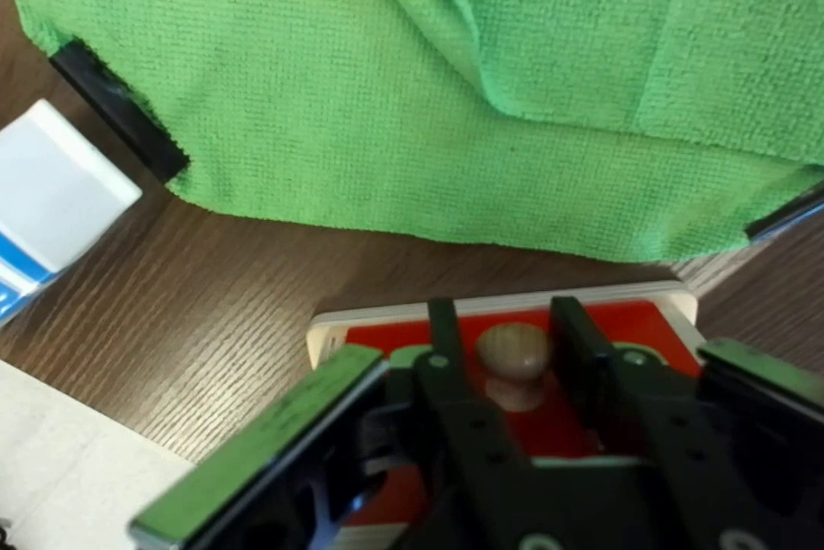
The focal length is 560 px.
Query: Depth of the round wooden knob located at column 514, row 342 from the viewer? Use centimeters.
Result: Maybe 16.0 centimeters.
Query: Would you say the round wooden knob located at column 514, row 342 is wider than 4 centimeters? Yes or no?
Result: no
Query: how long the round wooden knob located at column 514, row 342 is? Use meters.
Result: 0.026 meters.
